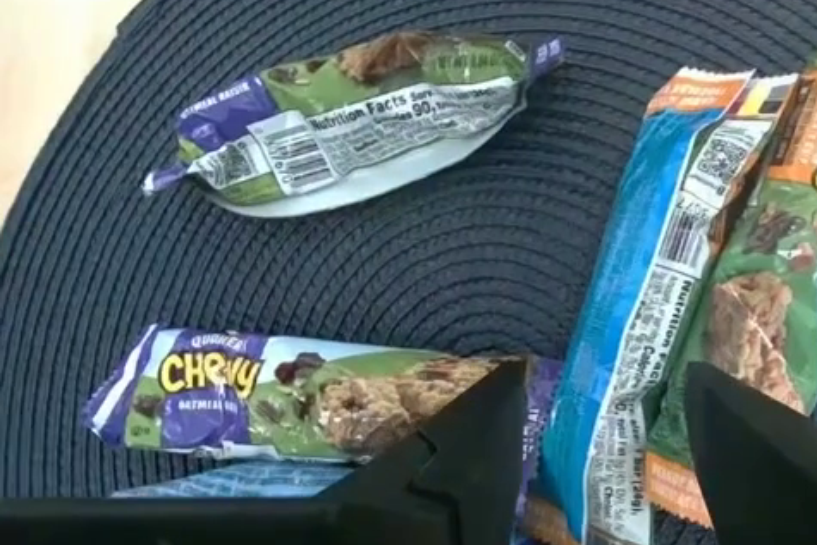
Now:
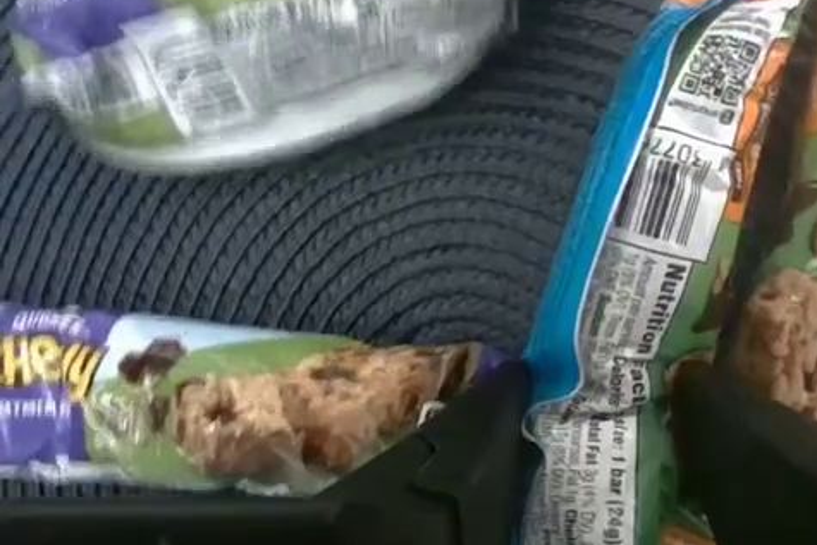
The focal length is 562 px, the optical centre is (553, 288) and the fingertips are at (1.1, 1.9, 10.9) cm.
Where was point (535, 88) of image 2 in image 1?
[542, 164]
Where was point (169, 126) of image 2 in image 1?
[276, 191]
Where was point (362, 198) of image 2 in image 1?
[415, 243]
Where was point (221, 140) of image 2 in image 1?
[312, 199]
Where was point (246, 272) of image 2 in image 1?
[329, 298]
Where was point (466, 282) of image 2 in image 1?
[493, 305]
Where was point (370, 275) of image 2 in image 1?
[422, 300]
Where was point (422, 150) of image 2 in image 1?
[459, 209]
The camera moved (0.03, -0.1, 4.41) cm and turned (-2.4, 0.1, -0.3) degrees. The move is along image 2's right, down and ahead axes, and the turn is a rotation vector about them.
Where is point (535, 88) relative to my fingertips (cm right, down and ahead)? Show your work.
In image 1: (542, 164)
Lens distortion: small
Corrected for the turn = (542, 164) rotated by (2.4, -0.1, 0.3) degrees = (542, 139)
Parallax in y = 139 - 88 = 51 px
Pixels from centre = 139 - 288 = -149 px
Depth = (focal length * move down - pixels from centre * move ahead) / parallax = (562 * (-0.1) - (-149) * 4.41) / 51 = (-56.2 - (-657.09)) / 51 = 600.89 / 51 = 11.8 cm
Right of the camera = (x - centre x) * depth / focal length = (535 - 553) * 11.8 / 562 = -0.4 cm
Down from the camera = (y - centre y) * depth / focal length = (88 - 288) * 11.8 / 562 = -4.2 cm
From the fingertips = (right, down, depth) - fingertips = (-0.4, -4.2, 11.8) - (1.1, 1.9, 10.9) = (-1.5, -6.1, 0.9) cm
Would closing now pinch that exact spot? no
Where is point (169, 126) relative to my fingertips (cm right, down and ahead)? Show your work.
In image 1: (276, 191)
Lens distortion: small
Corrected for the turn = (276, 191) rotated by (2.4, -0.1, 0.3) degrees = (273, 165)
Parallax in x = 273 - 169 = 104 px
Pixels from centre = 273 - 553 = -280 px
Depth = (focal length * move right - pixels from centre * move ahead) / parallax = (562 * 0.03 - (-280) * 4.41) / 104 = (16.86 - (-1234.8)) / 104 = 1251.66 / 104 = 12.0 cm
Right of the camera = (x - centre x) * depth / focal length = (169 - 553) * 12.0 / 562 = -8.2 cm
Down from the camera = (y - centre y) * depth / focal length = (126 - 288) * 12.0 / 562 = -3.5 cm
From the fingertips = (right, down, depth) - fingertips = (-8.2, -3.5, 12.0) - (1.1, 1.9, 10.9) = (-9.3, -5.4, 1.1) cm
Would closing now pinch that exact spot? no
